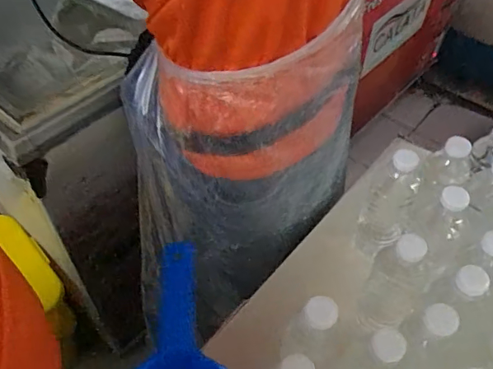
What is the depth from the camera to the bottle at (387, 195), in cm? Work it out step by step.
Edges: (408, 149), (368, 256)
Real size across the view: about 14.4 cm
Apparent size = sqrt((408 - 368)^2 + (256 - 149)^2) = 114 px
Focal length: about 490 px
Depth = focal length * real size / apparent size = 490 * 14.4 / 114 = 61.9 cm
